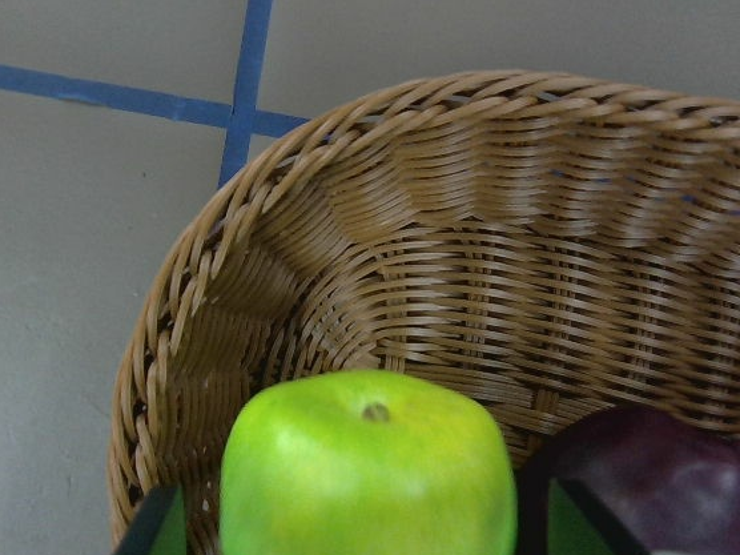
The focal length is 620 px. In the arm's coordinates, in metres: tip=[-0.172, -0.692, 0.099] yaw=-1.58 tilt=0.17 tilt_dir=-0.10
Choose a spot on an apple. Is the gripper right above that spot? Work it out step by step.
Apple: at (369, 481)
Where the gripper would land: (362, 498)
Offset right in the image ≈ 0.001 m
Offset up in the image ≈ 0.005 m
Image right, in the arm's axes = (cos(yaw), sin(yaw)) = (cos(-1.58), sin(-1.58)) = (-0.009, -1.000)
Image up, in the arm's axes = (-sin(yaw), cos(yaw)) = (1.000, -0.009)
Move = offset right * image right + offset up * image up = 0.001 * (-0.009, -1.000) + 0.005 * (1.000, -0.009) = (0.005, -0.001) m
Goal = tip + move = (-0.172, -0.692) + (0.005, -0.001) = (-0.167, -0.693) m
Distance to move = sqrt(0.005^2 + (-0.001)^2) = 0.005 m
Lined up (within 0.02 m)? 0.005 < 0.02, so yes
